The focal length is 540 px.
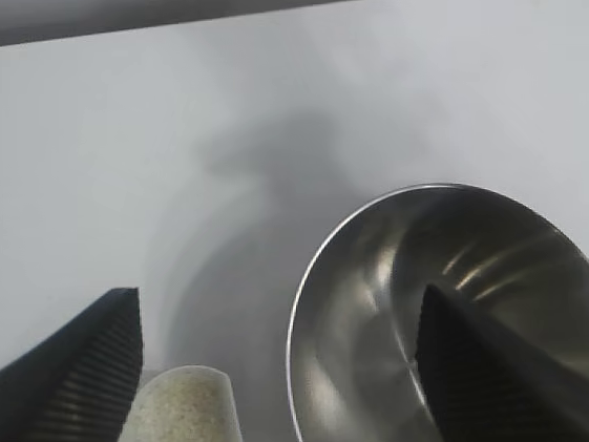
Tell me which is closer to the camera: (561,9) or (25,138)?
(25,138)

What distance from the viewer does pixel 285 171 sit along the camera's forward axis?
414 millimetres

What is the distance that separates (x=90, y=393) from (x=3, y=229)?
0.308 meters

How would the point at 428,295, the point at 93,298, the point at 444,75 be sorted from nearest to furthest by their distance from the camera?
the point at 428,295
the point at 93,298
the point at 444,75

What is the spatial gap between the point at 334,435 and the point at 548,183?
261mm

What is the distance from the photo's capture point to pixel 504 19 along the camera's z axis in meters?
0.491

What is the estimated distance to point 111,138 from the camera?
0.390 m

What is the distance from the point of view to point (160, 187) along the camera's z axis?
39.0cm

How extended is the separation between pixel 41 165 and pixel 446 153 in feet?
1.008

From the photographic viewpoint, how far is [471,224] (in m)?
0.363

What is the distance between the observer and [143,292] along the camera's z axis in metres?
0.369

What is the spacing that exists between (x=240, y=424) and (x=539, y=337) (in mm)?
201

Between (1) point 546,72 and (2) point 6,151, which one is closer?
(2) point 6,151

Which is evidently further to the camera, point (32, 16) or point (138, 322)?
point (32, 16)

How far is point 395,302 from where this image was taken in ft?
1.296

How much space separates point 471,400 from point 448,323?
0.57 inches

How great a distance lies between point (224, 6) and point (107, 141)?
0.714 ft

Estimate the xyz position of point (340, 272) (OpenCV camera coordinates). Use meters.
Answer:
(0.033, 0.036, 0.387)

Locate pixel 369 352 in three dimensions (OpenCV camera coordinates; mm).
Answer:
(52, 92, 386)

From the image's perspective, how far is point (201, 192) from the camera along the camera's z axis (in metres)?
0.395

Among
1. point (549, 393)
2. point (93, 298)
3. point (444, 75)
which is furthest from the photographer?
point (444, 75)

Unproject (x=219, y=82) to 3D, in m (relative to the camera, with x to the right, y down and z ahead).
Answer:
(-0.058, -0.109, 0.420)

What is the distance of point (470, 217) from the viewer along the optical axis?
0.359 metres
